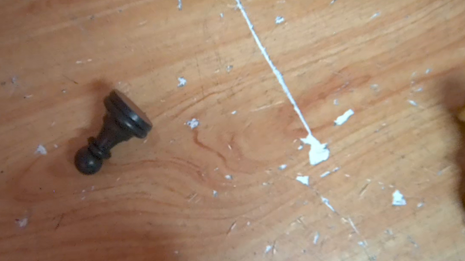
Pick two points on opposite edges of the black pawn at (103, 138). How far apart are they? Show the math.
Actual size: about 3.4 cm
Edges: (76, 166), (136, 106)
Size in pixels = sqrt((136 - 76)^2 + (166 - 106)^2) = 85 px
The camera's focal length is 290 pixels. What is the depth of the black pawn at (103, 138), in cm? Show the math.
Distance = focal length * actual size / size in pixels = 290 * 3.4 / 85 = 11.6 cm
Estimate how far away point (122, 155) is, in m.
0.12
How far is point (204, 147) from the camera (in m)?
0.13
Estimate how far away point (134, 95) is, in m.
0.13
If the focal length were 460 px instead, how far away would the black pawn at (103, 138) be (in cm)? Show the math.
Distance = focal length * actual size / size in pixels = 460 * 3.4 / 85 = 18.4 cm
